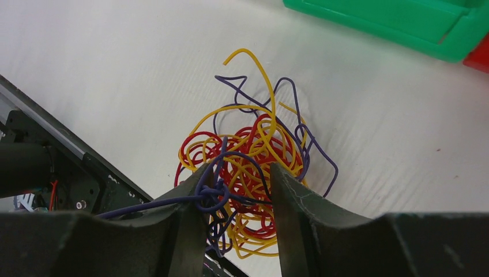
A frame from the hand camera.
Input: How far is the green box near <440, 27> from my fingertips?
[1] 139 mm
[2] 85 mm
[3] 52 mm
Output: [1]
